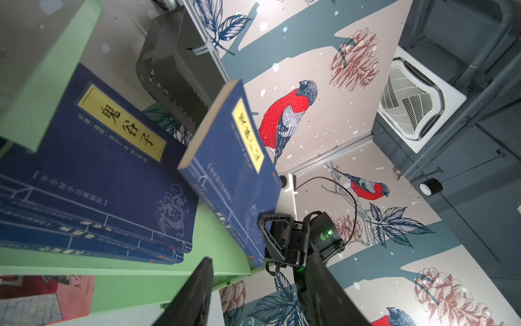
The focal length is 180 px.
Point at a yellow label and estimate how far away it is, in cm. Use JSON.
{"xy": [96, 103], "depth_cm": 17.4}
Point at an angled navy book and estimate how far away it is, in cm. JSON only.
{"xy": [226, 168], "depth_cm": 17.6}
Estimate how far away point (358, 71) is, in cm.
60.5
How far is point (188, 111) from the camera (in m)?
0.294
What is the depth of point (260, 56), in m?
0.453
